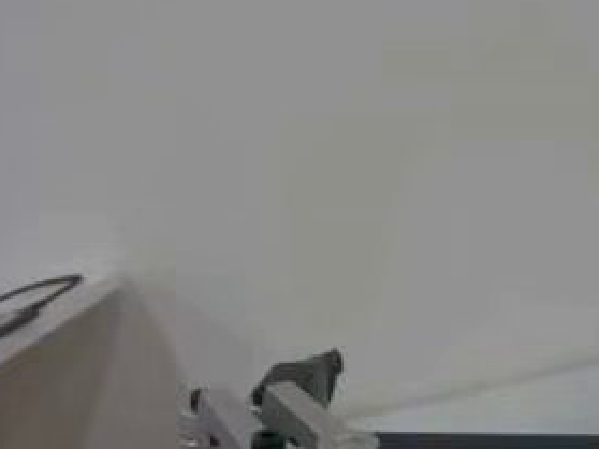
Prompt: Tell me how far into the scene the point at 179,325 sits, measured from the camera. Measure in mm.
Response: 779 millimetres

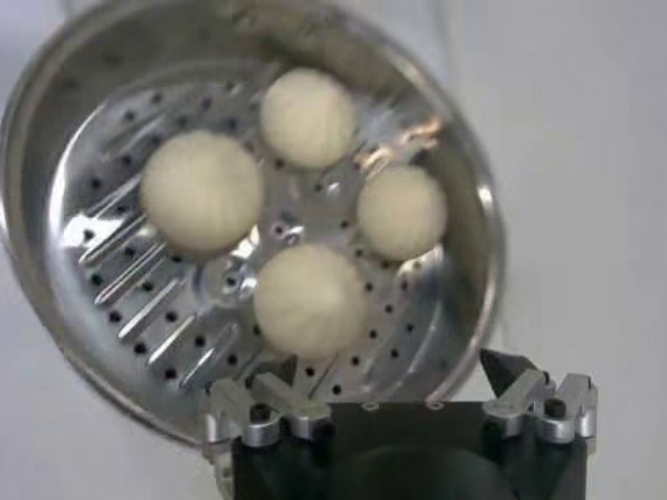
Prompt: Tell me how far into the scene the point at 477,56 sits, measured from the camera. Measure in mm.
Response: 615 millimetres

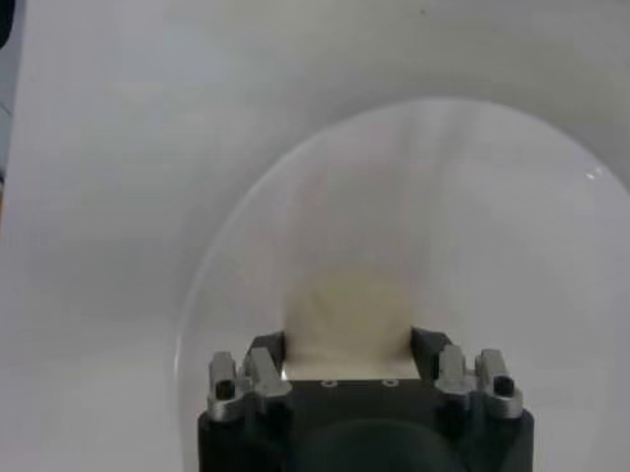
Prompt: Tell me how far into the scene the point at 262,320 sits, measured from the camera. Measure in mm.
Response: 235 millimetres

